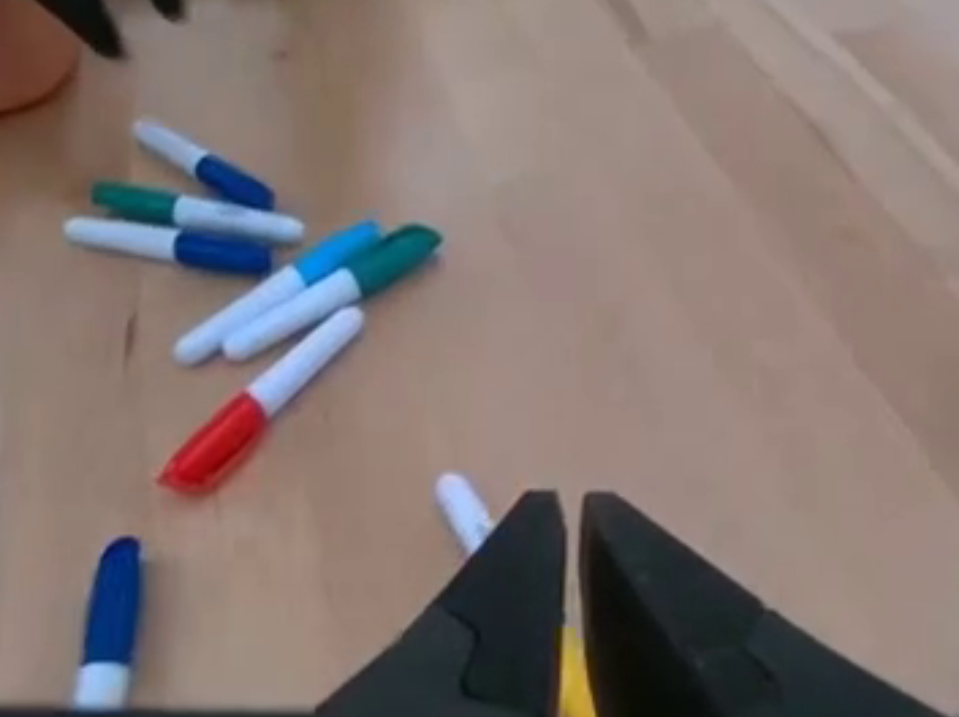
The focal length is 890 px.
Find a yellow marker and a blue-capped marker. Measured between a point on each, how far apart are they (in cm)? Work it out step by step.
Yellow marker: pixel (463, 506), depth: about 25.8 cm
Blue-capped marker: pixel (321, 259), depth: about 32.2 cm
Offset in the image plane: about 9.8 cm
Depth offset = 32.2 - 25.8 = 6.4 cm
Total distance = sqrt(offset in the image plane^2 + depth offset^2) = sqrt(9.8^2 + 6.4^2) = 11.7 cm
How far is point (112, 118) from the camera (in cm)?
39.8
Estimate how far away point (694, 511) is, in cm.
26.5
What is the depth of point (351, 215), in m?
0.35
